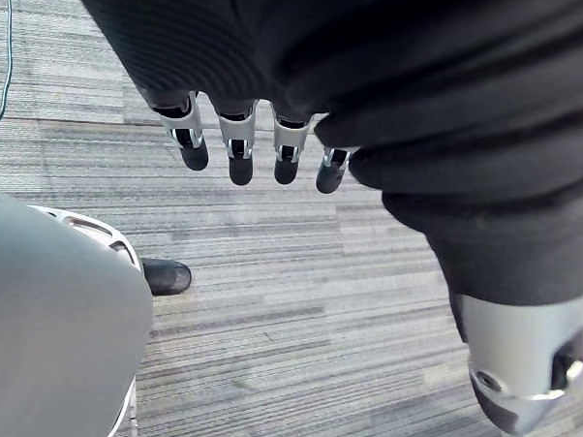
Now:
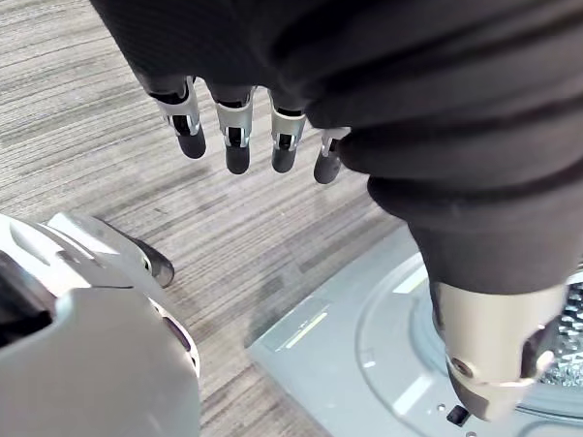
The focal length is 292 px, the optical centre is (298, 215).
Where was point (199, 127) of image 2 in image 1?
moved
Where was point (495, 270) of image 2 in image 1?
on the gripper
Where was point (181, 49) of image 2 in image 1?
on the gripper
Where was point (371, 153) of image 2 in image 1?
on the gripper
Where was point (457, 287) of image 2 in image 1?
on the gripper
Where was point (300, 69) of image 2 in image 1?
on the gripper
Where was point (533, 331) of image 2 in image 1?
on the gripper
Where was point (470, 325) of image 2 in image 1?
on the gripper
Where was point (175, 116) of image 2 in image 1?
on the gripper
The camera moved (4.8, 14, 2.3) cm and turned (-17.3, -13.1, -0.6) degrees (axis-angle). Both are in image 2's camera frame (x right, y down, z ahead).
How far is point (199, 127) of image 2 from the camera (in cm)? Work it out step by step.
In image 1: it moved, so can't triangulate
Depth ~ 15.8 cm
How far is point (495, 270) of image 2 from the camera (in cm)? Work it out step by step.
In image 1: it moves with the camera, so can't triangulate
Depth ~ 6.7 cm
